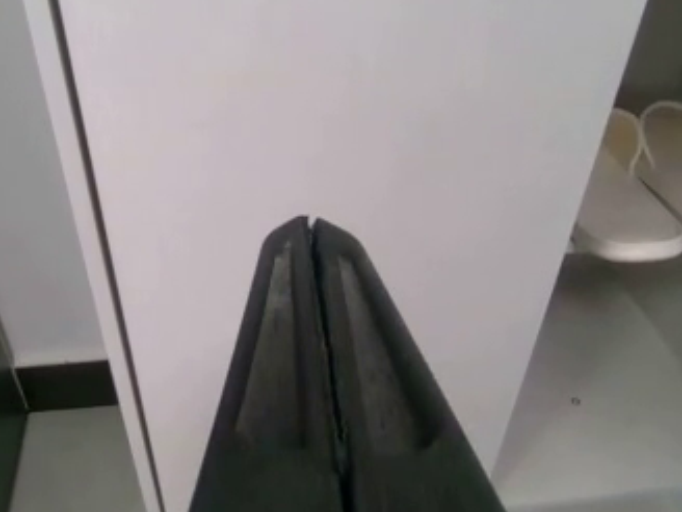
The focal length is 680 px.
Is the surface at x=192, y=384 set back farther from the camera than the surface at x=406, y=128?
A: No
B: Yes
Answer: B
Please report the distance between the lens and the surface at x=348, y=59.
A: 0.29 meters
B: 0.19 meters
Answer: A
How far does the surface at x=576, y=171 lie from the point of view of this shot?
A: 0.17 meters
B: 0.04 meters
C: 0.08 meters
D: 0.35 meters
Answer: D
